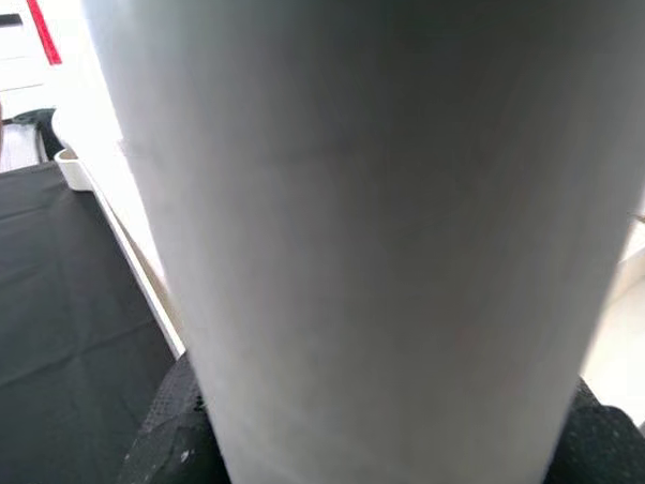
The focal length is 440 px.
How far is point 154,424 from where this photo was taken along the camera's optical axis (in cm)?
6.5

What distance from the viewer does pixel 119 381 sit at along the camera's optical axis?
252 mm

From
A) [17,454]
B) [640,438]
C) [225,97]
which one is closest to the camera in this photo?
[225,97]

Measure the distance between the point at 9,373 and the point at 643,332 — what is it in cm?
36.6

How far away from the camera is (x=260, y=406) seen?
58mm

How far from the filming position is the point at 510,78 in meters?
0.038

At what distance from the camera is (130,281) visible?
330 millimetres

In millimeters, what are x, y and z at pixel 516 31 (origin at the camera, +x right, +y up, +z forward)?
(17, 18, 37)

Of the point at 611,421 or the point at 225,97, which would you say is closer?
the point at 225,97

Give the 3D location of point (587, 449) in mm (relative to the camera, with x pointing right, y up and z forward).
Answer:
(38, -30, 62)

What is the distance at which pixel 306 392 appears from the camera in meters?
0.055

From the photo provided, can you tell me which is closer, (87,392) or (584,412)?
(584,412)

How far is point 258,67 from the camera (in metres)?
0.039

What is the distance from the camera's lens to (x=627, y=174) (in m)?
0.047

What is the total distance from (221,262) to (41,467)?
0.232 metres

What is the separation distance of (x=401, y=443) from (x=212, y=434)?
0.028 meters

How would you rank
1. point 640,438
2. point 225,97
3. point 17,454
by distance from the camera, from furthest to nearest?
point 17,454
point 640,438
point 225,97

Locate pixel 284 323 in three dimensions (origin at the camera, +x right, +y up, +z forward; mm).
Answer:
(-4, -10, 51)

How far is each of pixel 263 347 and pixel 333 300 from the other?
0.012 metres

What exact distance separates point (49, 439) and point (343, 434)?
23.5cm

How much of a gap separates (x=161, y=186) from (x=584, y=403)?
2.72 inches

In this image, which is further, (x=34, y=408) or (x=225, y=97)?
(x=34, y=408)

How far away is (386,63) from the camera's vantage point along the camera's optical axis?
0.124 ft
